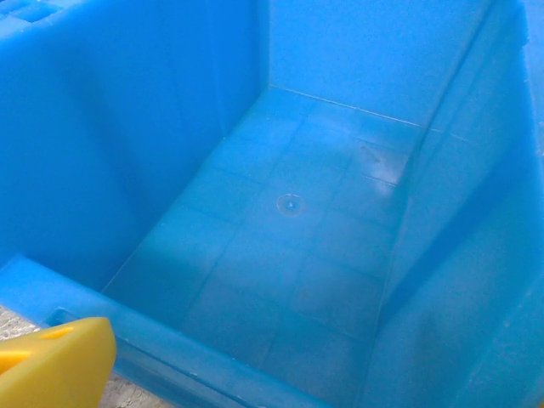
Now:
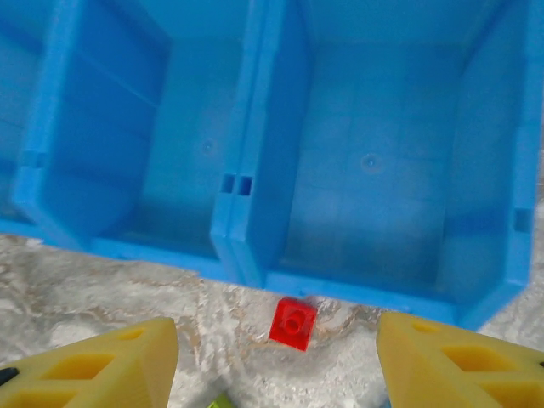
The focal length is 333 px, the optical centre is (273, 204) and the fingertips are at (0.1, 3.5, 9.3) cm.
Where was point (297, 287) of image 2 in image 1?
[58, 305]
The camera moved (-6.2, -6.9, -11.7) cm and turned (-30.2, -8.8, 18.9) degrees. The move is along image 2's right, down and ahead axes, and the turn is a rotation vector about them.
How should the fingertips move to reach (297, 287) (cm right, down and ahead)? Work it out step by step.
In image 1: (58, 305)
Lens distortion: small
Without the rotation = (58, 305) rotated by (30.2, 8.8, -18.9) degrees = (145, 176)
Disparity in x = 145 - 297 = -152 px
Pixels from centre = 145 - 273 = -128 px
Depth = (focal length * move right - pixels from centre * move ahead) / disparity = (333 * (-6.2) - (-128) * (-11.7)) / (-152) = (-2064.6 - 1497.6) / (-152) = -3562.2 / (-152) = 23.4 cm
Right of the camera = (x - centre x) * depth / focal length = (297 - 273) * 23.4 / 333 = 1.7 cm
Down from the camera = (y - centre y) * depth / focal length = (287 - 204) * 23.4 / 333 = 5.8 cm
Offset = (right, down, depth) - fingertips = (1.7, 5.8, 23.4) - (0.1, 3.5, 9.3) = (1.6, 2.3, 14.1) cm
Between the fingers? no
